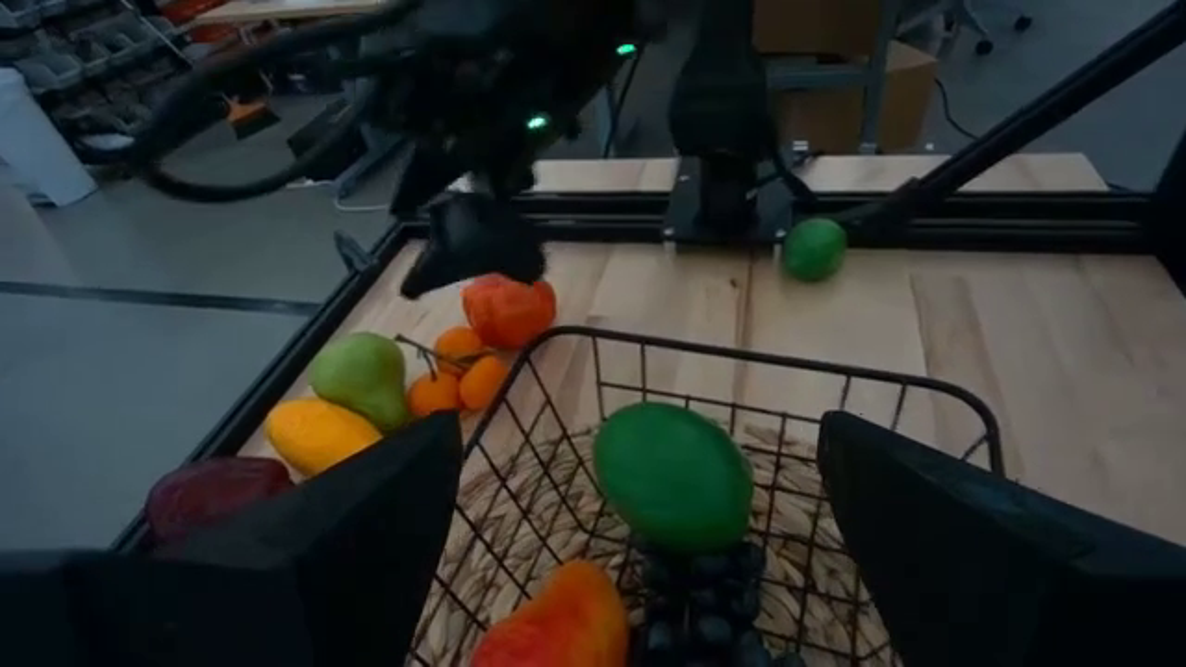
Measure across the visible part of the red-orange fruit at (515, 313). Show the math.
Actual span ≈ 7.7 cm
Edge pixels: (464, 313), (555, 313)
Span in the image = 555 − 464 = 91 px
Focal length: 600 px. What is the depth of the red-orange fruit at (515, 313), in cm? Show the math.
Distance = focal length × actual span ÷ span in the image = 600 × 7.7 ÷ 91 = 50.8 cm
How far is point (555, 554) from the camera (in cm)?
36.4
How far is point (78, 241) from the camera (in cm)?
280.4
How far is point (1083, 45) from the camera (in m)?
2.882
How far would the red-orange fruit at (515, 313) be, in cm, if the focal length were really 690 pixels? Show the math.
Distance = focal length × actual span ÷ span in the image = 690 × 7.7 ÷ 91 = 58.4 cm
